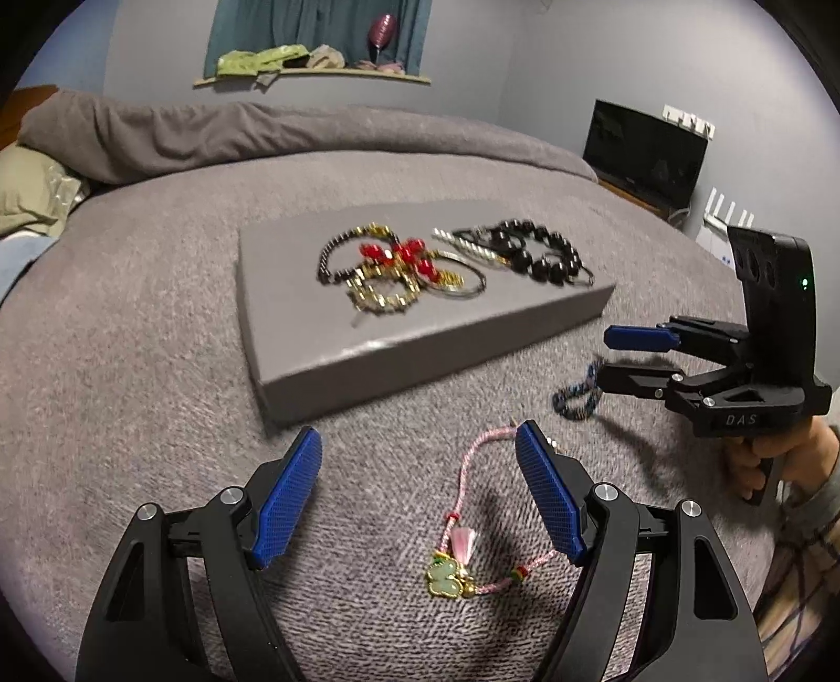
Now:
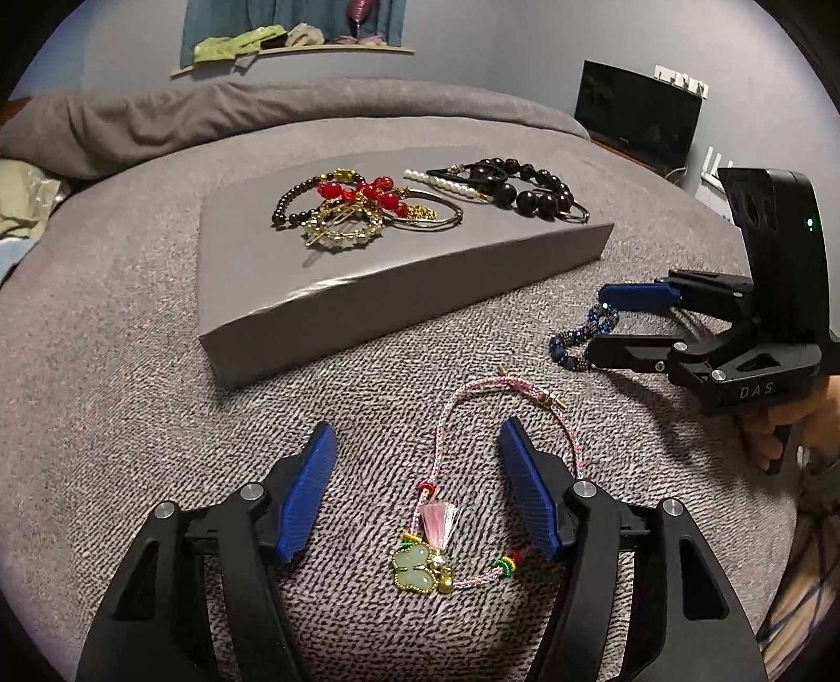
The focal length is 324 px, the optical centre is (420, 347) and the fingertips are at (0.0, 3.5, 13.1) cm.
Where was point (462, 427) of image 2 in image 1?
[480, 467]
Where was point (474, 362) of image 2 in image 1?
[490, 413]
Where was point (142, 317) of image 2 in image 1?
[183, 347]
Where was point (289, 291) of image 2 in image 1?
[342, 349]
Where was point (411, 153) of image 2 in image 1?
[435, 206]
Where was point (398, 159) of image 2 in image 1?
[424, 213]
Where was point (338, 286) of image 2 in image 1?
[384, 347]
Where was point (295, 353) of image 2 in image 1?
[340, 399]
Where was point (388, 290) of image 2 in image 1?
[423, 351]
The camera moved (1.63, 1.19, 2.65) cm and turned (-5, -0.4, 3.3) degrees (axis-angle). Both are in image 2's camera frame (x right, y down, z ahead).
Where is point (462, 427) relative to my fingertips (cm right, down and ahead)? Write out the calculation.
Same point in image 1: (480, 467)
Lens distortion: too large to triangulate
Estimated depth: about 12.0 cm
Right of the camera = (x - centre x) * depth / focal length = (462 - 420) * 12.0 / 324 = 1.6 cm
Down from the camera = (y - centre y) * depth / focal length = (427 - 347) * 12.0 / 324 = 3.0 cm
Offset = (right, down, depth) - fingertips = (1.6, 3.0, 12.0) - (0.0, 3.5, 13.1) = (1.6, -0.5, -1.1) cm
Between the fingers? yes
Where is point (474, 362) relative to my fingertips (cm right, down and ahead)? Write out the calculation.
Same point in image 1: (490, 413)
Lens distortion: too large to triangulate
Estimated depth: about 14.5 cm
Right of the camera = (x - centre x) * depth / focal length = (474 - 420) * 14.5 / 324 = 2.4 cm
Down from the camera = (y - centre y) * depth / focal length = (362 - 347) * 14.5 / 324 = 0.7 cm
Offset = (right, down, depth) - fingertips = (2.4, 0.7, 14.5) - (0.0, 3.5, 13.1) = (2.4, -2.8, 1.4) cm
Between the fingers? no
